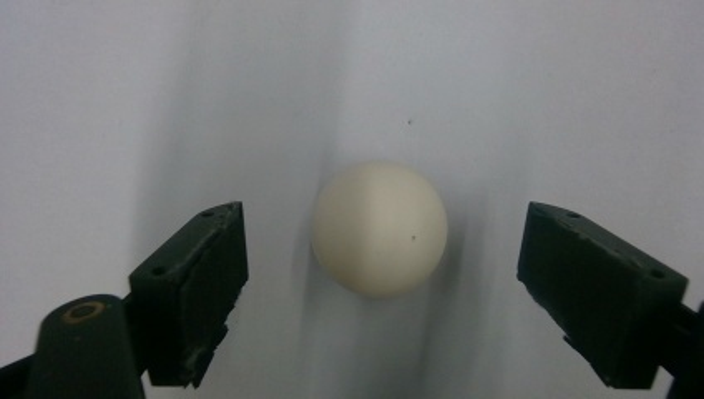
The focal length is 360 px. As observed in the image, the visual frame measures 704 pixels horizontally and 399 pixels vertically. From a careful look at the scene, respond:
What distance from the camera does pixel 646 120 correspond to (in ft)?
0.385

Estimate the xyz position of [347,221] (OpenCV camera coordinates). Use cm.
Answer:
(-0.1, 0.6, 9.4)

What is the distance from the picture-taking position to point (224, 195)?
14.1cm

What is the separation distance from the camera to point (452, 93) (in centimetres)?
12.7

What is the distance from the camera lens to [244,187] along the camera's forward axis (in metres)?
0.140

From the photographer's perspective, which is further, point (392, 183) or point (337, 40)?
point (337, 40)

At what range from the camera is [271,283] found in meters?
0.138

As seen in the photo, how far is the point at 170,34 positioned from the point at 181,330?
0.420 ft

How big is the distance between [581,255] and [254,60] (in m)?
0.125

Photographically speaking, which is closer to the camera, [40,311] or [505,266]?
[505,266]

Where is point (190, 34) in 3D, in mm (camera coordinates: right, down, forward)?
(-65, -66, 143)

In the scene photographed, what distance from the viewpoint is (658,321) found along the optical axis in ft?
0.201

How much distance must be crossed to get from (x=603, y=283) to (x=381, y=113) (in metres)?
0.087

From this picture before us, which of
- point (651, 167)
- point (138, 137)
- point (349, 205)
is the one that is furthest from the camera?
point (138, 137)

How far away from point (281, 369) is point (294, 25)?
0.431ft

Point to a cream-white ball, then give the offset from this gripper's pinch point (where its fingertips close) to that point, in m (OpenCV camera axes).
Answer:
(379, 228), offset (-0.003, 0.000, -0.021)

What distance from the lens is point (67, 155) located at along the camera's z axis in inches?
6.01

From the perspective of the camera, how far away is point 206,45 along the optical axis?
0.466 ft
